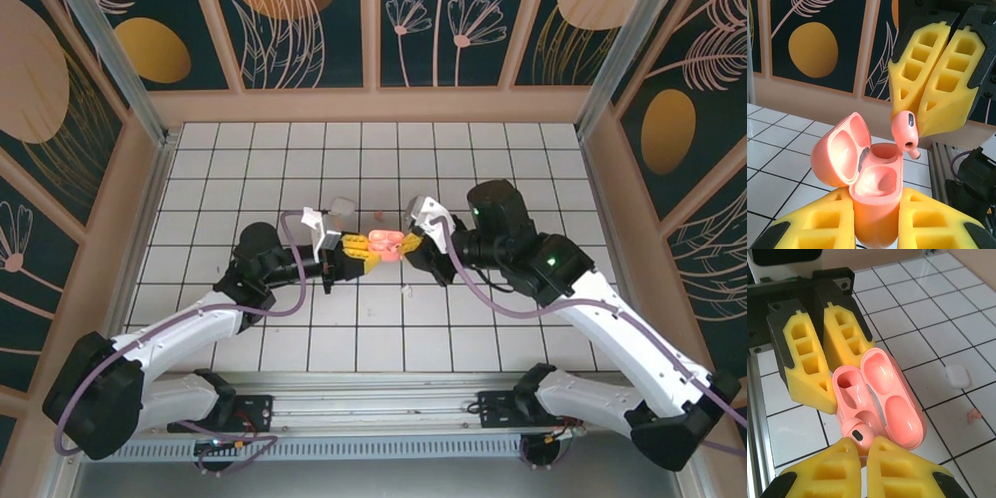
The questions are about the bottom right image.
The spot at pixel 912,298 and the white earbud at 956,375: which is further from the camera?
spot at pixel 912,298

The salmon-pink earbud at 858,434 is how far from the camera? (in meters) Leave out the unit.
0.094

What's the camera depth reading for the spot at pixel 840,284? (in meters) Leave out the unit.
0.169

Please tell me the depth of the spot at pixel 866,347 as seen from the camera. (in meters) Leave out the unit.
0.141

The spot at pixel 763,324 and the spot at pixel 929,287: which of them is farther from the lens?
spot at pixel 929,287

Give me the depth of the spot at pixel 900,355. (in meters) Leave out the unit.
0.492

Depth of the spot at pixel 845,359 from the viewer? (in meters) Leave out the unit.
0.137

